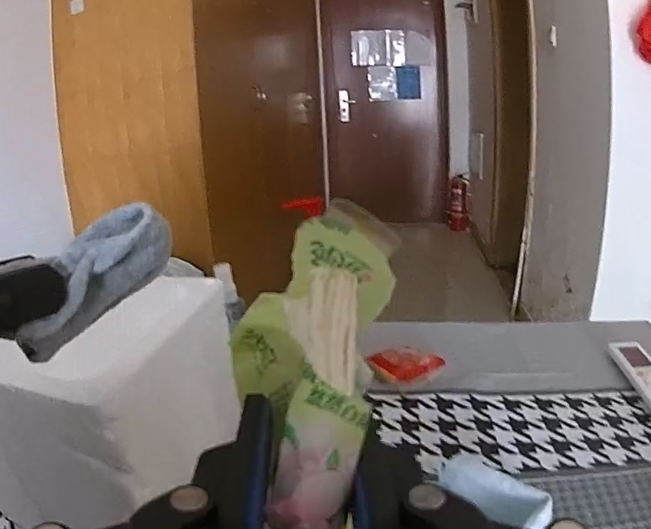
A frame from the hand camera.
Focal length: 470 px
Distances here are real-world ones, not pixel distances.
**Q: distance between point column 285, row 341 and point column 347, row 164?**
It's about 3869 millimetres.

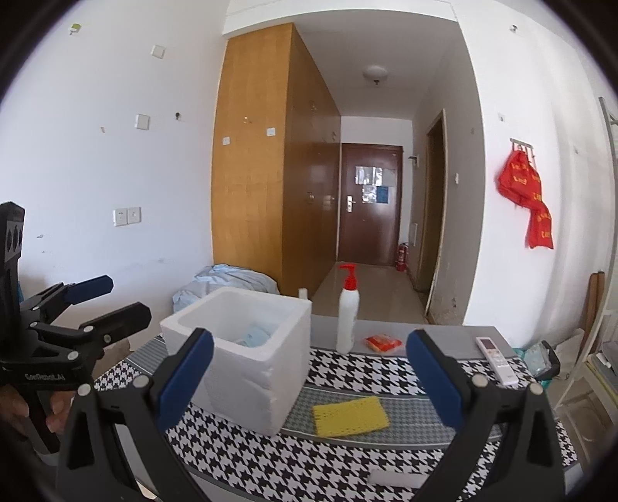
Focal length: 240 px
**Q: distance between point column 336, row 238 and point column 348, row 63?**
It's about 2751 millimetres.

